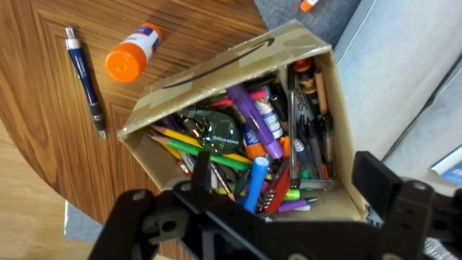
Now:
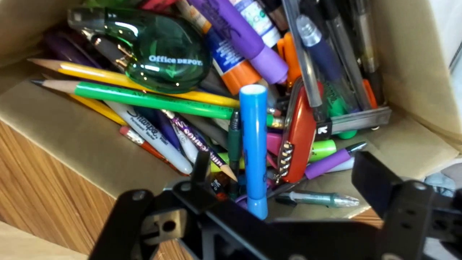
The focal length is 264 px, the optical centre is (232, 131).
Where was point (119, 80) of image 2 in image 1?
[191, 141]
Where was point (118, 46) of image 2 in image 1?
[196, 124]
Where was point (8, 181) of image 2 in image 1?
[74, 168]
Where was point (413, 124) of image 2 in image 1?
[345, 194]
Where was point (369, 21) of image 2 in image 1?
[330, 140]
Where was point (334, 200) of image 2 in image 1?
hidden
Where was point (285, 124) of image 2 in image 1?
[274, 178]
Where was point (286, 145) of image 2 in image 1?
[271, 191]
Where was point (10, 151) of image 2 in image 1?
[85, 149]
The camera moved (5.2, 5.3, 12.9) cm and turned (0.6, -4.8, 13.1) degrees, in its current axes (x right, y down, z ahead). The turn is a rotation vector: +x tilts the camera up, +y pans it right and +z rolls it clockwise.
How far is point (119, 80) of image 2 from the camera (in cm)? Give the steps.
Match in image 1: (191, 141)
Lens distortion: small
Corrected for the turn = (191, 141) rotated by (-0.6, 4.8, -13.1) degrees = (217, 150)
Shift in x = 217 − 119 = 98 px
Pixels from centre = 217 − 232 = -15 px
Depth = (focal length × move right − pixels from centre × move ahead) ÷ shift = (264 × 5.2 − (-15) × 12.9) ÷ 98 = (1372.8 − (-193.5)) ÷ 98 = 1566.3 ÷ 98 = 16.0 cm
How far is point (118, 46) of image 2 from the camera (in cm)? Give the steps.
Match in image 1: (196, 124)
Lens distortion: small
Corrected for the turn = (196, 124) rotated by (-0.6, 4.8, -13.1) degrees = (218, 133)
Shift in x = 218 − 118 = 100 px
Pixels from centre = 218 − 232 = -14 px
Depth = (focal length × move right − pixels from centre × move ahead) ÷ shift = (264 × 5.2 − (-14) × 12.9) ÷ 100 = (1372.8 − (-180.6)) ÷ 100 = 1553.4 ÷ 100 = 15.5 cm
